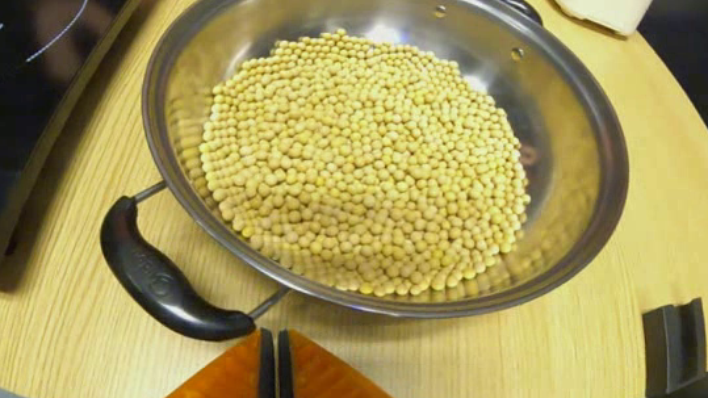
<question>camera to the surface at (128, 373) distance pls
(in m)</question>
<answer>0.17</answer>
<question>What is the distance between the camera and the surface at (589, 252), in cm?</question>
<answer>17</answer>
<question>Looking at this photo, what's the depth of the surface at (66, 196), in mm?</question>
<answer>210</answer>
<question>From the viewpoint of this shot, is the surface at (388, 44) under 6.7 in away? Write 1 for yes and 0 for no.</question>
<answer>0</answer>
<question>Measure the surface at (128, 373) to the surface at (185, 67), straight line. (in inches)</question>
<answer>8</answer>
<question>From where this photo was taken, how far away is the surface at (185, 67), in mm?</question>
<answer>213</answer>
